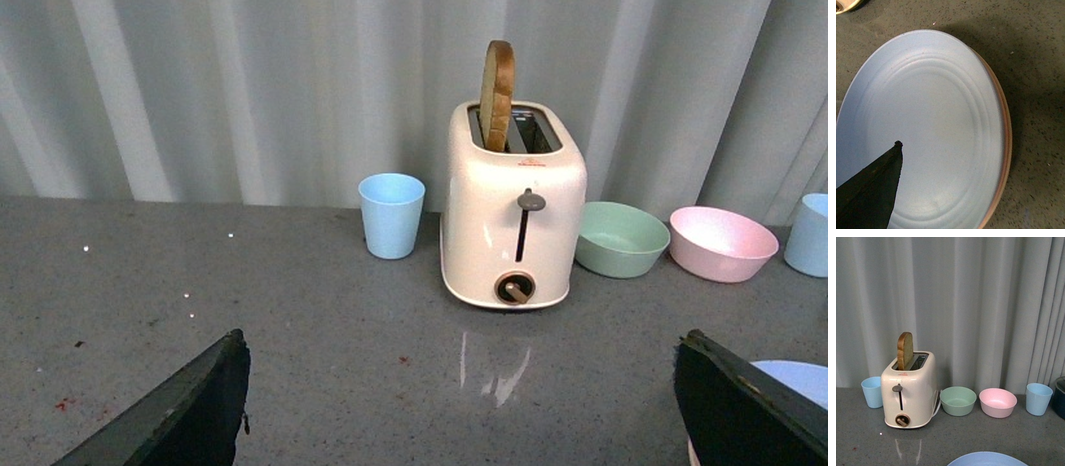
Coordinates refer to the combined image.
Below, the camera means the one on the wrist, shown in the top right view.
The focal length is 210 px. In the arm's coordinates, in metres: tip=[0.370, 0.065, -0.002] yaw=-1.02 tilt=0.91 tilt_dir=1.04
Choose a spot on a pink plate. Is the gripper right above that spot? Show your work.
Pink plate: at (1006, 134)
Spot straight below the gripper: (1038, 155)
Gap right in the picture ≈ -0.016 m
Gap up in the picture ≈ 0.014 m
Picture right, in the arm's axes = (cos(yaw), sin(yaw)) = (cos(-1.02), sin(-1.02)) = (0.523, -0.852)
Picture up, in the arm's axes = (-sin(yaw), cos(yaw)) = (0.852, 0.523)
Move = gap right · picture right + gap up · picture up = -0.016 · (0.523, -0.852) + 0.014 · (0.852, 0.523) = (0.004, 0.021) m
New position = tip + move = (0.370, 0.065) + (0.004, 0.021) = (0.374, 0.086) m
Distance to move = √(0.004² + 0.021²) = 0.021 m
Lined up (within 0.02 m)? 0.021 ≥ 0.02, so no
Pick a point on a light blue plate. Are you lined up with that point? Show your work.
Light blue plate: at (921, 139)
Spot straight below the gripper: (1038, 155)
Gap right in the picture ≈ -0.115 m
Gap up in the picture ≈ 0.015 m
Picture right, in the arm's axes = (cos(yaw), sin(yaw)) = (cos(-1.02), sin(-1.02)) = (0.523, -0.852)
Picture up, in the arm's axes = (-sin(yaw), cos(yaw)) = (0.852, 0.523)
Move = gap right · picture right + gap up · picture up = -0.115 · (0.523, -0.852) + 0.015 · (0.852, 0.523) = (-0.047, 0.106) m
New position = tip + move = (0.370, 0.065) + (-0.047, 0.106) = (0.323, 0.171) m
Distance to move = √((-0.047)² + 0.106²) = 0.116 m
Lined up (within 0.02 m)? 0.116 ≥ 0.02, so no
